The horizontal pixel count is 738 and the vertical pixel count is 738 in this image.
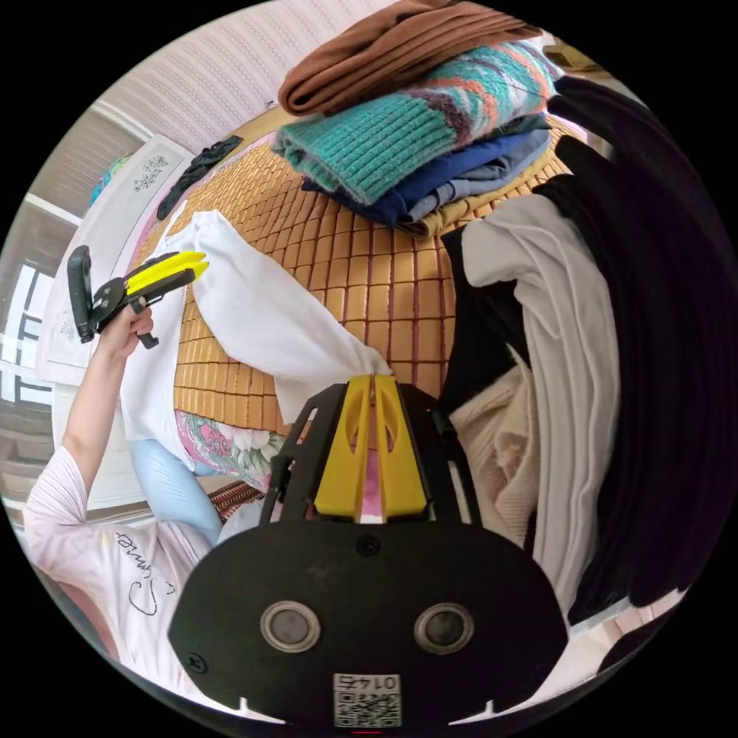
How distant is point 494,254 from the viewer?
3.31 inches

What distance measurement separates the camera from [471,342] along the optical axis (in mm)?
136

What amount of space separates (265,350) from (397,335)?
0.163m

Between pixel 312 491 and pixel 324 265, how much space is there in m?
0.264

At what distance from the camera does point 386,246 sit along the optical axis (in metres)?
0.232

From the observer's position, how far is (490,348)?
0.122 m

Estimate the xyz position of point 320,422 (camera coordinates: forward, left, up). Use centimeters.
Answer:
(8.6, 2.0, -1.9)

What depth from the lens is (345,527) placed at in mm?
48

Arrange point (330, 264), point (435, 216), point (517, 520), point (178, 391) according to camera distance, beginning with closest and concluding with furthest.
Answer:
point (517, 520) < point (435, 216) < point (330, 264) < point (178, 391)

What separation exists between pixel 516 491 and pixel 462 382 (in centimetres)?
7.5

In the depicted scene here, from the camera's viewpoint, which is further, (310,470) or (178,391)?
(178,391)

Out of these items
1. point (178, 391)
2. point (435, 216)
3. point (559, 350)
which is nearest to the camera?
point (559, 350)

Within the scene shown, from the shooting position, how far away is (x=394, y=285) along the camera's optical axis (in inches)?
8.77

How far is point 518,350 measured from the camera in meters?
0.088

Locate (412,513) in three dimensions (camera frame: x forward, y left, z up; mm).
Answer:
(57, -13, -41)

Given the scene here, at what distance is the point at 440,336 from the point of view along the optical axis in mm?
203

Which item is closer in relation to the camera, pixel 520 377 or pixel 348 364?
pixel 520 377

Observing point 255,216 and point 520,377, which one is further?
point 255,216

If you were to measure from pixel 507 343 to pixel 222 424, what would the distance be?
1.199ft

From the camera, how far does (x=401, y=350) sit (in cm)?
21.3

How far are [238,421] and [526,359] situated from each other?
32.5cm

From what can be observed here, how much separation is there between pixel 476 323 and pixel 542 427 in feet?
0.285

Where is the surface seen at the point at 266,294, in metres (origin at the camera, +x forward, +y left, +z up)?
(0.266, 0.141, 0.114)
